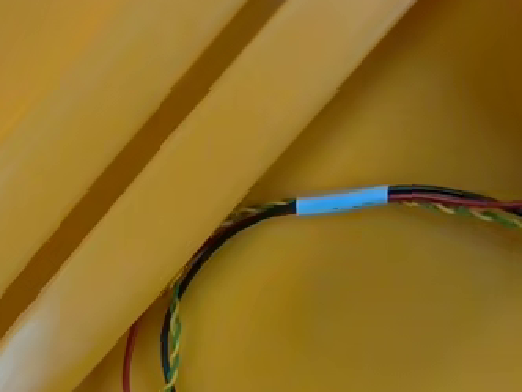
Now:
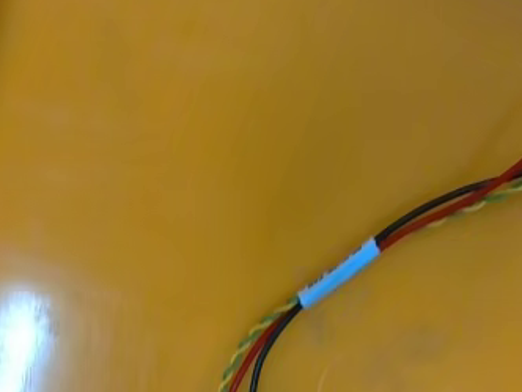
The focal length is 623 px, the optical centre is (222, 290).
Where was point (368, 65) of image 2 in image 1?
[512, 380]
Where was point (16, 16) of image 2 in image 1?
[264, 245]
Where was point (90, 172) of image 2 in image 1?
[265, 382]
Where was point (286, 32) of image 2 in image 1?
[464, 335]
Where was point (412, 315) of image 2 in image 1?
out of view
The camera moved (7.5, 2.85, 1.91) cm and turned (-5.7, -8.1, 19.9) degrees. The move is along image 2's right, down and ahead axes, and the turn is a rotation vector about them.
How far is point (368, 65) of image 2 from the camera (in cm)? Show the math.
Match in image 1: (512, 380)
Lens distortion: small
Without the rotation = (512, 380) rotated by (5.7, 8.1, -19.9) degrees = (629, 195)
Parallax in x = 629 - 368 = 261 px
Pixels from centre = 629 - 222 = 407 px
Depth = (focal length * move right - pixels from centre * move ahead) / parallax = (623 * 7.5 - 407 * 1.91) / 261 = (4672.5 - 777.37) / 261 = 3895.13 / 261 = 14.9 cm
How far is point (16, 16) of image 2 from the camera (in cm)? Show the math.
Match in image 1: (264, 245)
Lens distortion: small
Without the rotation = (264, 245) rotated by (5.7, 8.1, -19.9) degrees = (324, 154)
Parallax in x = 324 - 16 = 308 px
Pixels from centre = 324 - 222 = 102 px
Depth = (focal length * move right - pixels from centre * move ahead) / parallax = (623 * 7.5 - 102 * 1.91) / 308 = (4672.5 - 194.82) / 308 = 4477.68 / 308 = 14.5 cm
